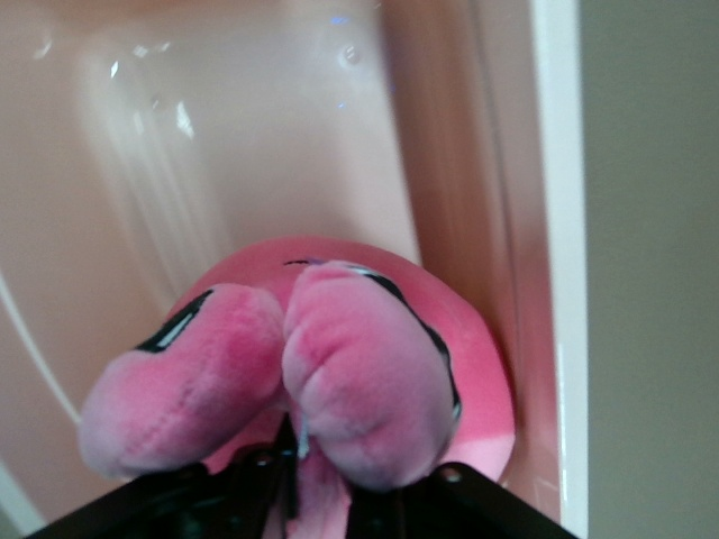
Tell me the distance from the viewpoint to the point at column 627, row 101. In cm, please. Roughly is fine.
about 25 cm

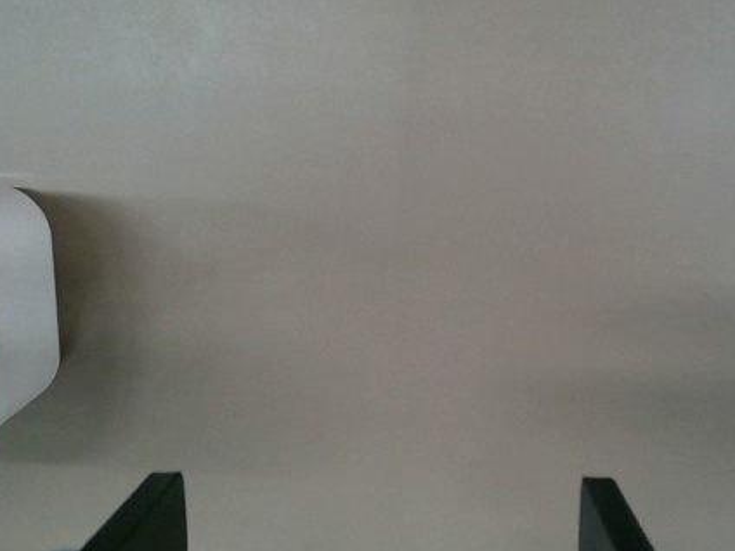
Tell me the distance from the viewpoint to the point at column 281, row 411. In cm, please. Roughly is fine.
about 63 cm

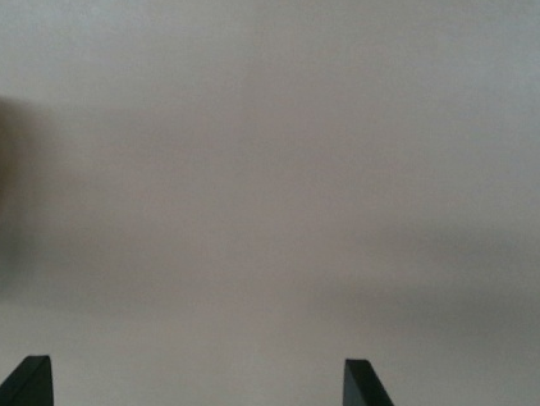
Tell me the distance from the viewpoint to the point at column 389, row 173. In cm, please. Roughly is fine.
about 58 cm

